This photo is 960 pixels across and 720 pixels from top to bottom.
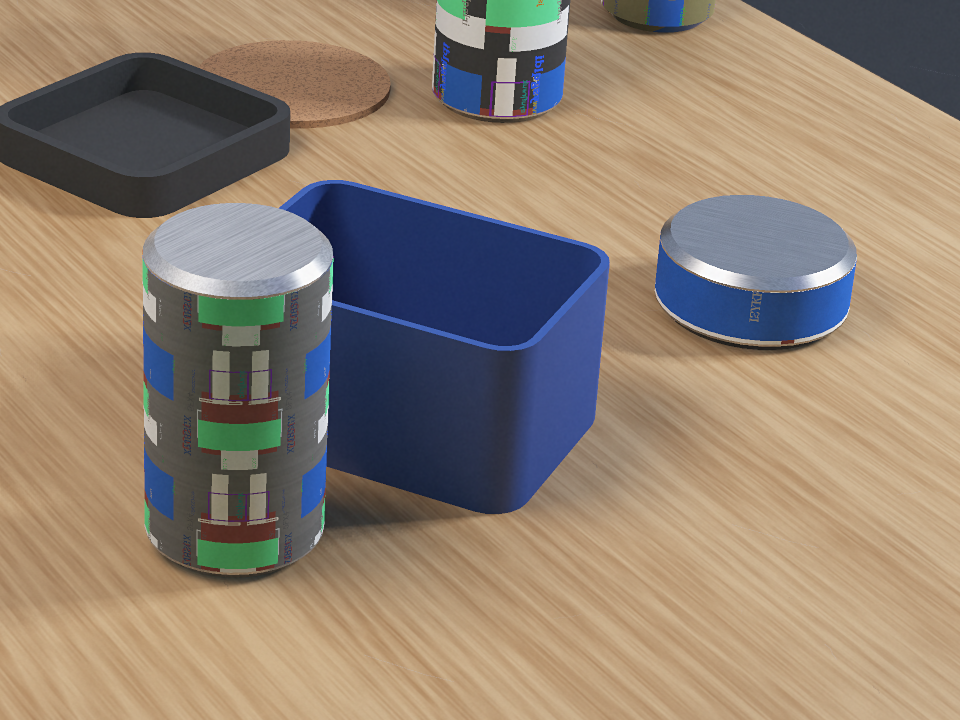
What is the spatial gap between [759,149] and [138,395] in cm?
37.9

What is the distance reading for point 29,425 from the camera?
1.014 m

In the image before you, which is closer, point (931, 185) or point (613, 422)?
point (613, 422)

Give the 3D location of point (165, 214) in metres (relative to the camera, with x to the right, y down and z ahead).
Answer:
(-0.143, -0.066, 1.174)

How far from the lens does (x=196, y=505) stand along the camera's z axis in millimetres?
915

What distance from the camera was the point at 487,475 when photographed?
0.970 meters

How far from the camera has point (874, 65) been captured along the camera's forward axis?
9.552 feet

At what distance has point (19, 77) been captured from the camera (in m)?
1.294

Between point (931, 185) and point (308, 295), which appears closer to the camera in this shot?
point (308, 295)

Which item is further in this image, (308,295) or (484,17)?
(484,17)

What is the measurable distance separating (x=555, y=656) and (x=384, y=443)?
4.89 inches

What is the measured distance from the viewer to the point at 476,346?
0.945 meters

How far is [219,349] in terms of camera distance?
881 mm

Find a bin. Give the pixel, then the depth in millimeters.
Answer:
(442, 383), 959 millimeters

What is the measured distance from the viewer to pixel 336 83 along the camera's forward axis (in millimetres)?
1300

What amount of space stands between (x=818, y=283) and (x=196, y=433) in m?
0.310

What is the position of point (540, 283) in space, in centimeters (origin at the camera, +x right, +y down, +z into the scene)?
(2.4, -3.1, 103.3)

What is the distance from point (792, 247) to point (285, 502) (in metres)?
0.293
